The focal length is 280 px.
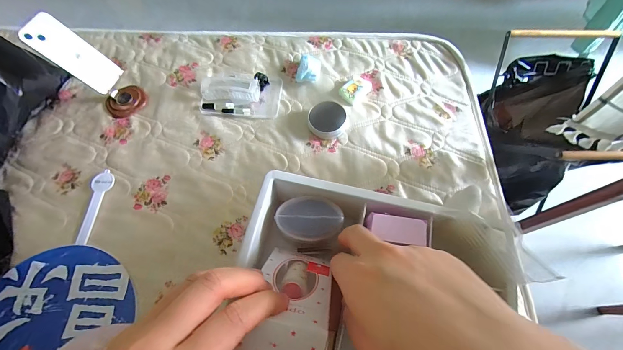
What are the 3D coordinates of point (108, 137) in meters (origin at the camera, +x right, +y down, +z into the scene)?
(-0.440, -0.080, 0.615)

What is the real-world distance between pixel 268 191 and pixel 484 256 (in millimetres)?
197

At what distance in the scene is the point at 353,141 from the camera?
0.60 m

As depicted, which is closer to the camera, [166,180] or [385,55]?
[166,180]

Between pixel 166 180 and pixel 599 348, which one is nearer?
pixel 166 180

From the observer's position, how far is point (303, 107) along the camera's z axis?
0.65 meters

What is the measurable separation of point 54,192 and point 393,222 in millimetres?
657

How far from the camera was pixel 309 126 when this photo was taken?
0.61 metres

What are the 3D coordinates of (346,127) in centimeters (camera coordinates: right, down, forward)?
(7.7, -10.2, 61.5)

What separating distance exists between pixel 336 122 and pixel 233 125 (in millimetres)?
225

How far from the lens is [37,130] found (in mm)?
629

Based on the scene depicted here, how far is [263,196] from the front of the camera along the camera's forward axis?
26.2cm

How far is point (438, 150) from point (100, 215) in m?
0.68

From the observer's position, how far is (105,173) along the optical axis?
56.1 cm

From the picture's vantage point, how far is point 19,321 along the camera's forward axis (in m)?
0.46

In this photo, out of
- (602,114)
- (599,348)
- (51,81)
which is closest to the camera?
(602,114)

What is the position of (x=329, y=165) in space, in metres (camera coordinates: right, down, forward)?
(0.036, -0.020, 0.576)

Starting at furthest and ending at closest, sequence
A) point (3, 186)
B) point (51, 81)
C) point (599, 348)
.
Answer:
point (599, 348) > point (51, 81) > point (3, 186)

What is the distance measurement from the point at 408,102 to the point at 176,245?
560 mm

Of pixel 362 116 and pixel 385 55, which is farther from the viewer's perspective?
pixel 385 55

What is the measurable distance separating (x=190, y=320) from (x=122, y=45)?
81.8 centimetres

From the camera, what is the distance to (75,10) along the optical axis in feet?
4.72

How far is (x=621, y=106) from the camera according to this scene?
16.78 inches
